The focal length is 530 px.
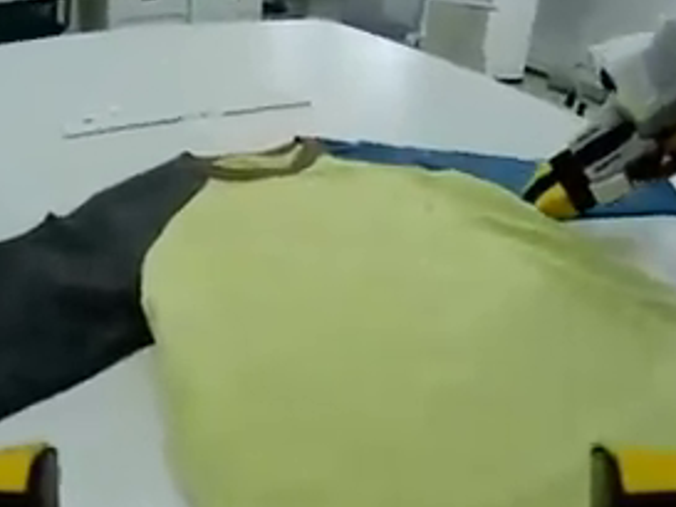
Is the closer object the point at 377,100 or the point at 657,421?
the point at 657,421

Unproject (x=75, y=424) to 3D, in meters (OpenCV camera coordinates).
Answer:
(-0.117, 0.078, 0.206)

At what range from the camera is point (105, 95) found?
58.5 centimetres

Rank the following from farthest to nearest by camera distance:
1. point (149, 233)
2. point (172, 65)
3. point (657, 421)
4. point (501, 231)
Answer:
1. point (172, 65)
2. point (501, 231)
3. point (149, 233)
4. point (657, 421)

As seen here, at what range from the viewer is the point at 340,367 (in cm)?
26.0

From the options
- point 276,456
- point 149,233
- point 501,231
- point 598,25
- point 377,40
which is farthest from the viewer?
point 598,25

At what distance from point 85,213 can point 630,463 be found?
14.02 inches

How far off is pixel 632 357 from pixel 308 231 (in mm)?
234

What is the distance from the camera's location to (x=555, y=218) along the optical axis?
40.9 cm

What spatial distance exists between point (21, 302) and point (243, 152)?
271 mm

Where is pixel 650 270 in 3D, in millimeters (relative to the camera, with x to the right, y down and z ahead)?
(264, 17, 387)

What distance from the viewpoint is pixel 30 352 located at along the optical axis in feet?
0.76

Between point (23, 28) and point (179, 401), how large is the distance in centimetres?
331.2

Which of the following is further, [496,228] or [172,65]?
[172,65]

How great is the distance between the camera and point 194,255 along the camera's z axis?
0.31 meters

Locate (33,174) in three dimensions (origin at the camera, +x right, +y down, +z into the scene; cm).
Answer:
(-26.1, -6.7, 39.2)

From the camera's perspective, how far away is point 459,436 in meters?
0.23

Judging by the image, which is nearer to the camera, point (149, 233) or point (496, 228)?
point (149, 233)

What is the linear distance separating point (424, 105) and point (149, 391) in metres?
0.57

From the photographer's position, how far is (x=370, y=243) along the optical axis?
1.180ft

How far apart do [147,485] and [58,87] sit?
1.978 ft

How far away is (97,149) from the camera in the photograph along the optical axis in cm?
44.8

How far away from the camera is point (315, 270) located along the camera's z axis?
0.33 metres
